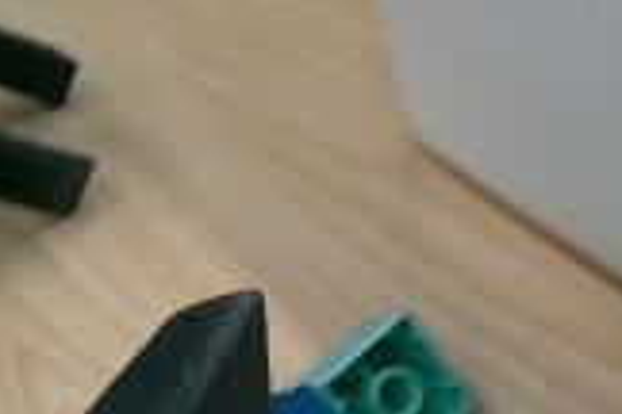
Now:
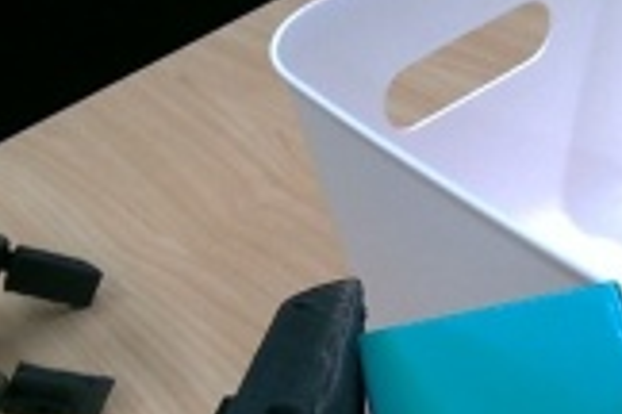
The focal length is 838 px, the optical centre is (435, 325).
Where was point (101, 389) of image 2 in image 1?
[80, 170]
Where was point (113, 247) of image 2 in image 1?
[88, 50]
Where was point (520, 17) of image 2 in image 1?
out of view
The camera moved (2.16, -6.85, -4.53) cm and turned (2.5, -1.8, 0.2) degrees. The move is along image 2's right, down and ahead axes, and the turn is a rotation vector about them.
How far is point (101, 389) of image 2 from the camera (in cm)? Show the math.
Same point in image 1: (80, 170)
Lens distortion: small
Corrected for the turn = (80, 170) rotated by (-2.5, 1.8, -0.2) degrees = (113, 210)
Parallax in y = 210 - 389 = -179 px
Pixels from centre = 210 - 325 = -115 px
Depth = (focal length * move down - pixels from centre * move ahead) / parallax = (838 * (-6.85) - (-115) * (-4.53)) / (-179) = (-5740.3 - 520.95) / (-179) = -6261.25 / (-179) = 35.0 cm
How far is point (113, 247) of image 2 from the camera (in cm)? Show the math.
Same point in image 1: (88, 50)
Lens distortion: small
Corrected for the turn = (88, 50) rotated by (-2.5, 1.8, -0.2) degrees = (122, 94)
Parallax in y = 94 - 247 = -153 px
Pixels from centre = 94 - 325 = -231 px
Depth = (focal length * move down - pixels from centre * move ahead) / parallax = (838 * (-6.85) - (-231) * (-4.53)) / (-153) = (-5740.3 - 1046.43) / (-153) = -6786.73 / (-153) = 44.4 cm
